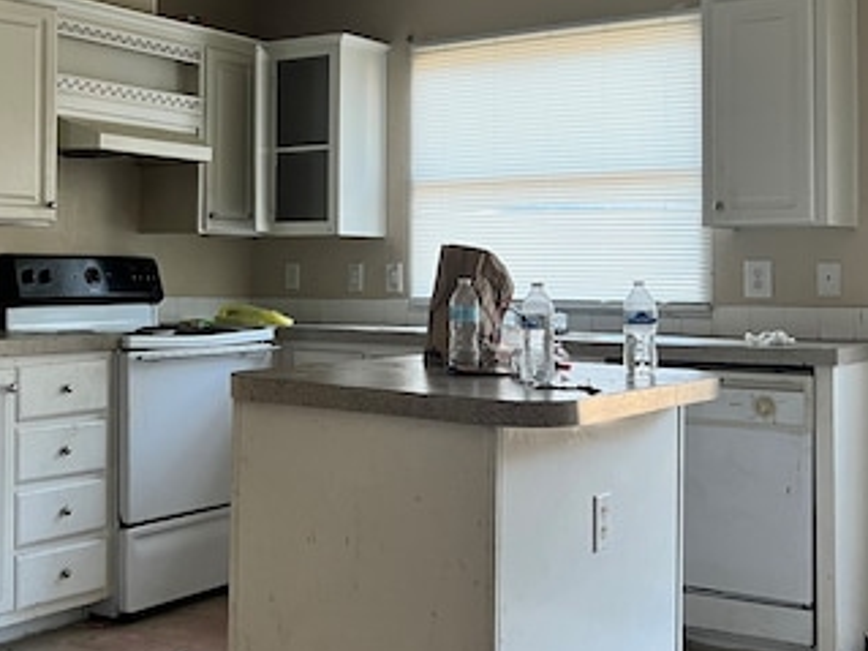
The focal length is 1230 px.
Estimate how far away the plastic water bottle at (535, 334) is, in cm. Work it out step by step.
Opposite edges: (537, 282), (537, 387)
Real size ≈ 21.7 cm
Apparent size = 387 − 282 = 105 px
Distance = focal length × real size / apparent size = 1230 × 21.7 / 105 = 254.2 cm
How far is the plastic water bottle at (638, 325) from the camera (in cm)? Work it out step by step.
Opposite edges: (640, 280), (638, 384)
Real size ≈ 23.1 cm
Apparent size = √((640 − 638)² + (384 − 280)²) = 104 px
Distance = focal length × real size / apparent size = 1230 × 23.1 / 104 = 273.2 cm
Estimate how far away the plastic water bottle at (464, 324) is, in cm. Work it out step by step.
Opposite edges: (464, 277), (464, 372)
Real size ≈ 20.7 cm
Apparent size = 372 − 277 = 95 px
Distance = focal length × real size / apparent size = 1230 × 20.7 / 95 = 268.0 cm
